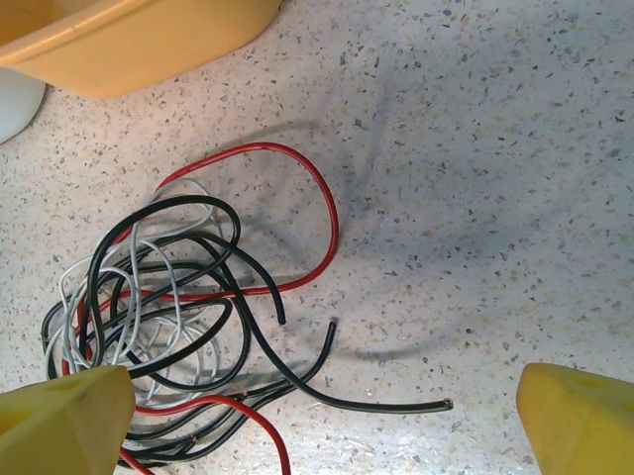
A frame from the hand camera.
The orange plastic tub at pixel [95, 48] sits 15.7 centimetres from the gripper's fingertips.
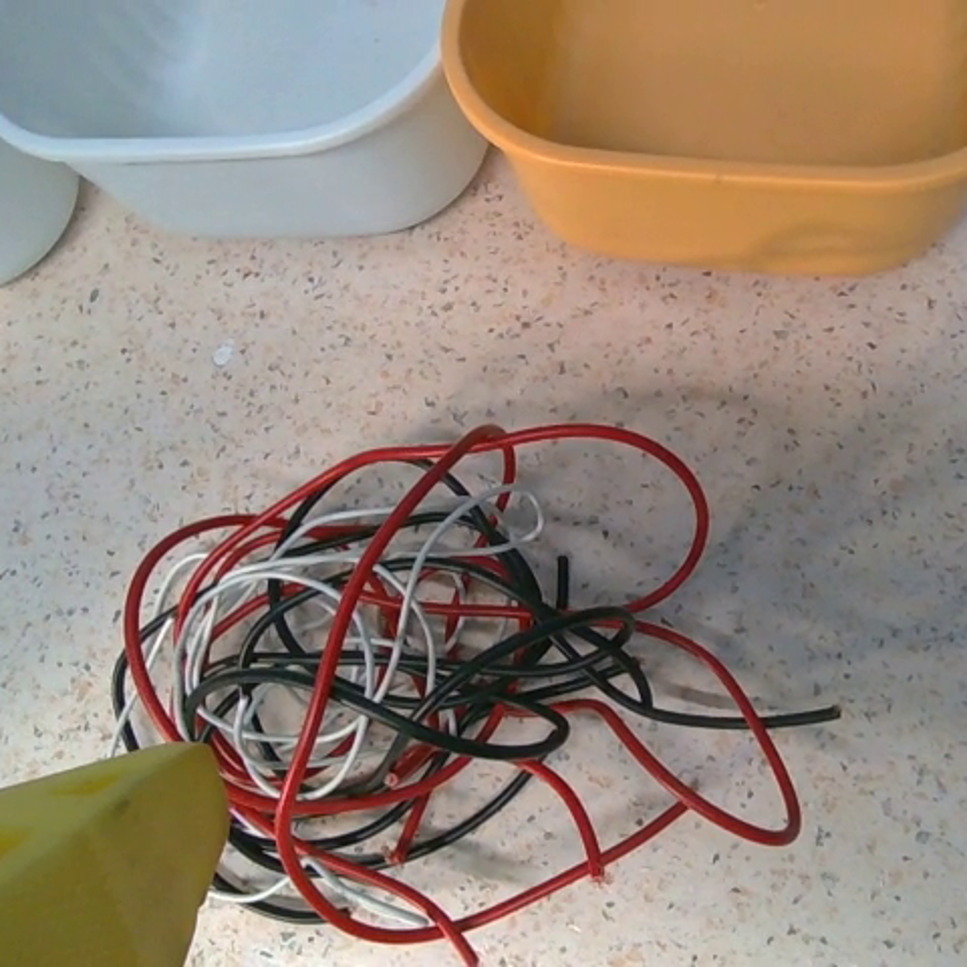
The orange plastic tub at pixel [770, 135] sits 23.8 centimetres from the gripper's fingertips.
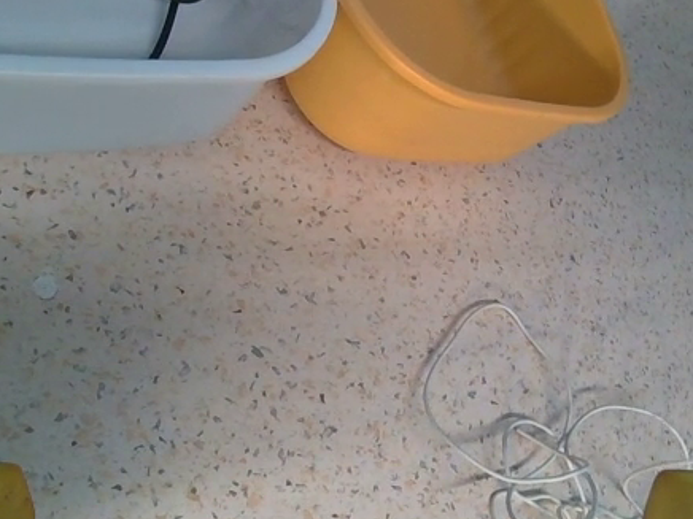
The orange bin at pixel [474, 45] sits 30.3 centimetres from the gripper's fingertips.
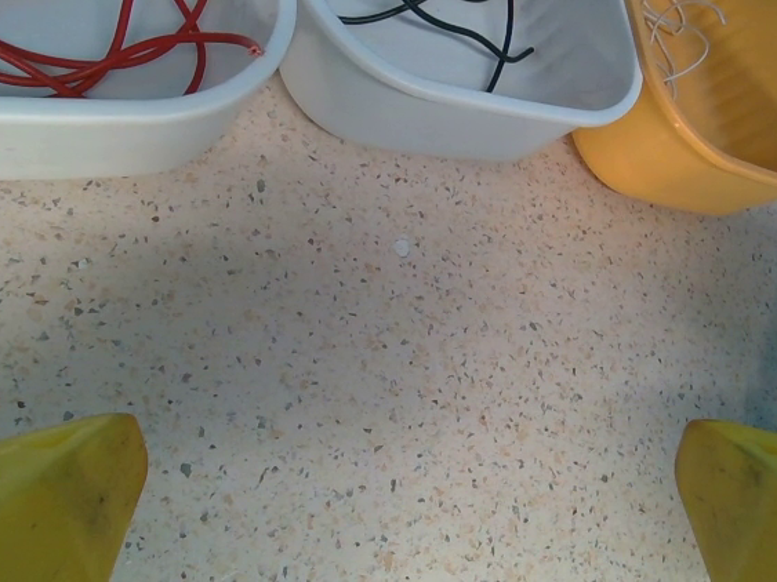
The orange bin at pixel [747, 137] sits 35.3 centimetres from the gripper's fingertips.
